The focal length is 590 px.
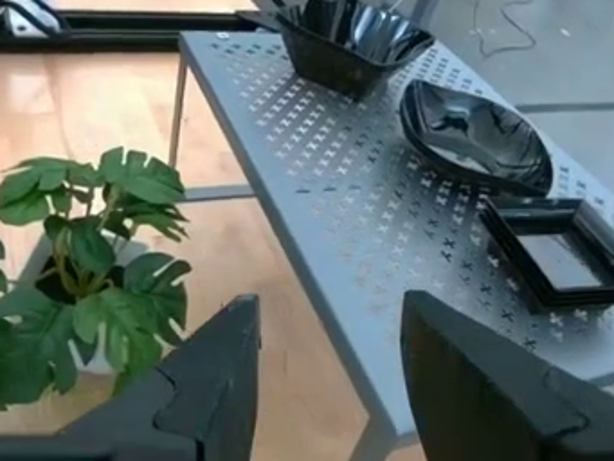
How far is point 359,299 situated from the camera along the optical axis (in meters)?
0.258

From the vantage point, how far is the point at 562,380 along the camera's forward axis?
0.073 m

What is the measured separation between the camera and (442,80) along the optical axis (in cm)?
45.1

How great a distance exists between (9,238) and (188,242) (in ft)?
0.447

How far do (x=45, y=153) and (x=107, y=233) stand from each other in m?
0.224

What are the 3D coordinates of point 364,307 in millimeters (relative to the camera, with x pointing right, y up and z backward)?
(24, -33, -256)

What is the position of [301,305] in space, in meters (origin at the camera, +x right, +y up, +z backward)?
(-0.005, -0.058, -0.457)

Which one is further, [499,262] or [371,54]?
[371,54]

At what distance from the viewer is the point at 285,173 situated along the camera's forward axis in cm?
31.4

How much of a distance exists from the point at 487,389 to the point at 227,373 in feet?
0.105

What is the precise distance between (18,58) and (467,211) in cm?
52.3

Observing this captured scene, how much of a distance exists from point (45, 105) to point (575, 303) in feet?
1.653

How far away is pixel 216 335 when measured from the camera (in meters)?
0.085

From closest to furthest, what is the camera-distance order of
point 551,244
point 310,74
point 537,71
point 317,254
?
point 317,254 → point 551,244 → point 310,74 → point 537,71

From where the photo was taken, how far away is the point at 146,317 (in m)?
0.304

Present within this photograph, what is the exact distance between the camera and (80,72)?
24.38 inches

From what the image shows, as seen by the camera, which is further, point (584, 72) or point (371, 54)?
point (584, 72)

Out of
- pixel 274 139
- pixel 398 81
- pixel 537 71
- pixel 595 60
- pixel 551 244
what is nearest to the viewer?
pixel 551 244

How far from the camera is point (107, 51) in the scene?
0.663m

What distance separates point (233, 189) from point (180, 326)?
0.704ft

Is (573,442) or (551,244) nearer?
(573,442)

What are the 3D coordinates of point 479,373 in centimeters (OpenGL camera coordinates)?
(2.2, -1.8, -7.5)

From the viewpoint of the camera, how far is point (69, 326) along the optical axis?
0.284m
